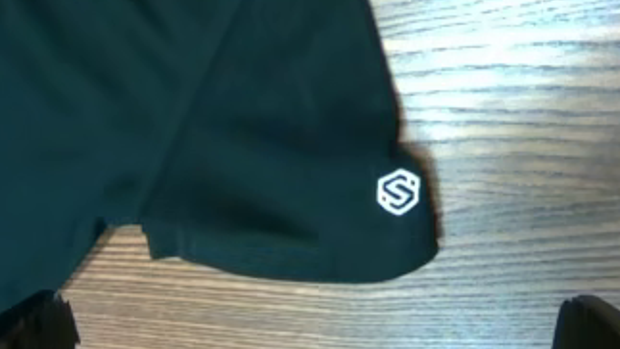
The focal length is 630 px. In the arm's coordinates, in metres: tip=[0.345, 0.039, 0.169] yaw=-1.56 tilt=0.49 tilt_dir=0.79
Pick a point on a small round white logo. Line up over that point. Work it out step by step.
Small round white logo: at (398, 185)
Going straight down, the gripper lands at: (464, 145)
Gap right in the picture ≈ -0.028 m
Gap up in the picture ≈ -0.019 m
Picture right, in the arm's axes = (cos(yaw), sin(yaw)) = (cos(-1.56), sin(-1.56)) = (0.011, -1.000)
Picture up, in the arm's axes = (-sin(yaw), cos(yaw)) = (1.000, 0.011)
Move = gap right · picture right + gap up · picture up = -0.028 · (0.011, -1.000) + (-0.019) · (1.000, 0.011) = (-0.019, 0.028) m
New position = tip + move = (0.345, 0.039) + (-0.019, 0.028) = (0.326, 0.067) m
Distance to move = √((-0.019)² + 0.028²) = 0.034 m
Lined up to begin with (within 0.02 m)? 0.034 ≥ 0.02, so no
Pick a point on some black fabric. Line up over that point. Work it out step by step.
Black fabric: at (52, 37)
Going straight down, the gripper lands at: (464, 145)
Gap right in the picture ≈ -0.221 m
Gap up in the picture ≈ 0.045 m
Picture right, in the arm's axes = (cos(yaw), sin(yaw)) = (cos(-1.56), sin(-1.56)) = (0.011, -1.000)
Picture up, in the arm's axes = (-sin(yaw), cos(yaw)) = (1.000, 0.011)
Move = gap right · picture right + gap up · picture up = -0.221 · (0.011, -1.000) + 0.045 · (1.000, 0.011) = (0.043, 0.221) m
New position = tip + move = (0.345, 0.039) + (0.043, 0.221) = (0.388, 0.260) m
Distance to move = √(0.043² + 0.221²) = 0.225 m
Lined up to begin with (within 0.02 m)? 0.225 ≥ 0.02, so no
